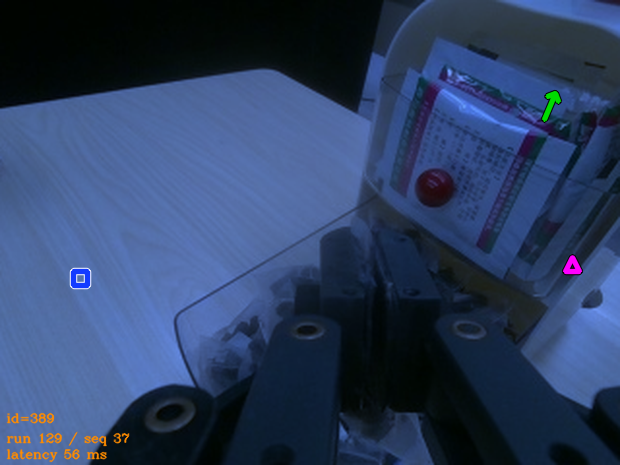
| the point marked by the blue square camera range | 30.3 cm |
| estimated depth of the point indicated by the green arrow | 17.0 cm |
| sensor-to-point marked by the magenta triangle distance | 17.3 cm |
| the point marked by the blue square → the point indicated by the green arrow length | 30.9 cm |
